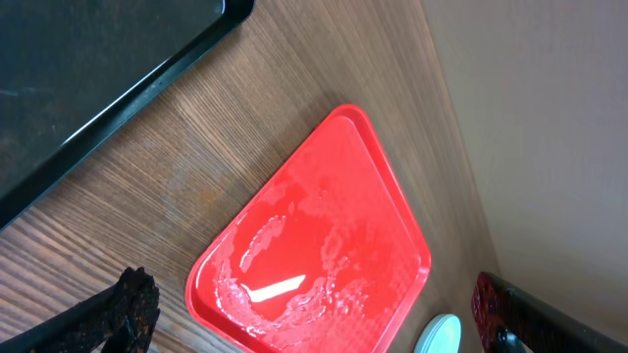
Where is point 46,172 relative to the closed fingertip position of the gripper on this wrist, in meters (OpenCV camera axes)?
(-0.182, -0.037, 0.120)

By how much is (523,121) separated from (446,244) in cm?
27.8

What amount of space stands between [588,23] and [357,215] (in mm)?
356

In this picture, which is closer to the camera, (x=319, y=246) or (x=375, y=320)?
(x=319, y=246)

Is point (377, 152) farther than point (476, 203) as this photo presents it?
No

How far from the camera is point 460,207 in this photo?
66.5 cm

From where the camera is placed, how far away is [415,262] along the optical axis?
57.7 cm

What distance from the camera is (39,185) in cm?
21.2

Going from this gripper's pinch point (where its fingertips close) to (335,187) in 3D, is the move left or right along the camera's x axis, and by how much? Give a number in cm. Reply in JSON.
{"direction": "right", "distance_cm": 2.7}

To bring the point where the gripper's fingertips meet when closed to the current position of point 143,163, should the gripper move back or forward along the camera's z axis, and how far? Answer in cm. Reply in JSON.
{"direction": "forward", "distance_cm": 16.4}

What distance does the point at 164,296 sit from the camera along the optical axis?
0.950 feet

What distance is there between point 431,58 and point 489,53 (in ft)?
0.268

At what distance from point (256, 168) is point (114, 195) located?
0.425ft

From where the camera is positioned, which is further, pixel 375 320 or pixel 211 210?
pixel 375 320

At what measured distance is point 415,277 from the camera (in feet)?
1.934

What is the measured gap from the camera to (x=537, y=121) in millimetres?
498

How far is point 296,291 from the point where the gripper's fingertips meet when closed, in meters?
0.321

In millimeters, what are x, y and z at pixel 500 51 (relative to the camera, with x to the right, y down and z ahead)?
(266, -180, 450)

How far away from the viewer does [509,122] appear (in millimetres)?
529

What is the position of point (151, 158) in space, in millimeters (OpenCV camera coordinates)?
(-135, -16, 263)

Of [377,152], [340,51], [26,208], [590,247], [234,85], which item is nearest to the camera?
[26,208]

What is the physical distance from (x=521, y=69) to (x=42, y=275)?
23.14 inches

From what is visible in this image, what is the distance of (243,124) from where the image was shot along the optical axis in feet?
1.024

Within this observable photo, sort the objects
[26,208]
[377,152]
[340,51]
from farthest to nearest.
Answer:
[377,152]
[340,51]
[26,208]

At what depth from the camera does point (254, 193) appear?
1.096ft

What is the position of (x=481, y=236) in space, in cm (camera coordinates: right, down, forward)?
(40.6, 14.5, 77.2)

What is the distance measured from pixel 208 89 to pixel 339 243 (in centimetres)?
25.8
